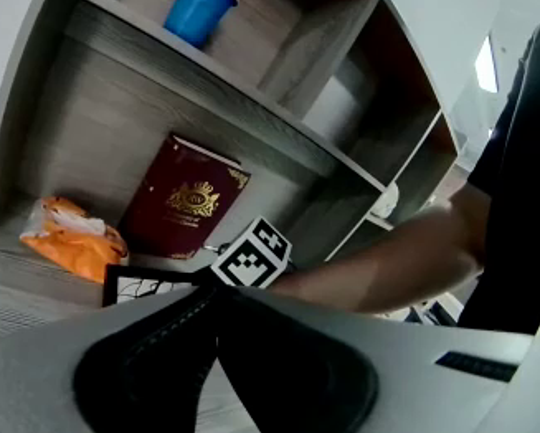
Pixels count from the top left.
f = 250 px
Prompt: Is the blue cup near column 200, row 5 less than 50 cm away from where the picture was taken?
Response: Yes.

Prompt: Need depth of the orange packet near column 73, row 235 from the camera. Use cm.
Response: 28.2

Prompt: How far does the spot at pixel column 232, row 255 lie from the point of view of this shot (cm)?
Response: 30.1

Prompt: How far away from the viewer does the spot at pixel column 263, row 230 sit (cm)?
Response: 32.9

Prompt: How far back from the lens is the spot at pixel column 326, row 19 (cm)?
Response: 30.2

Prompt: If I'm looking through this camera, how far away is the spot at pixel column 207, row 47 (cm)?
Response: 30.8

